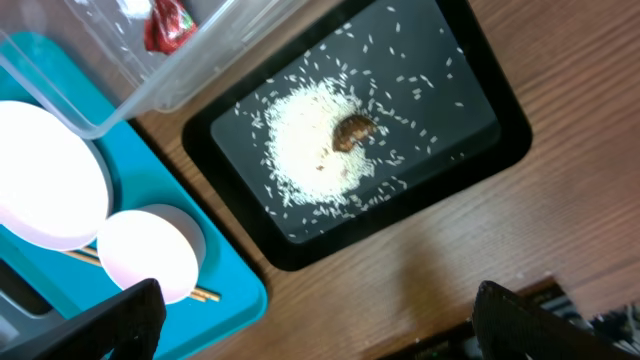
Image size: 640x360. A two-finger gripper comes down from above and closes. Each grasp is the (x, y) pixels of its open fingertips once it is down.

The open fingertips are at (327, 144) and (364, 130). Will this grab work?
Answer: No

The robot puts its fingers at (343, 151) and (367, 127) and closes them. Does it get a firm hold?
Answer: No

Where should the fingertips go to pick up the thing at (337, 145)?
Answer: [[327, 121], [363, 154]]

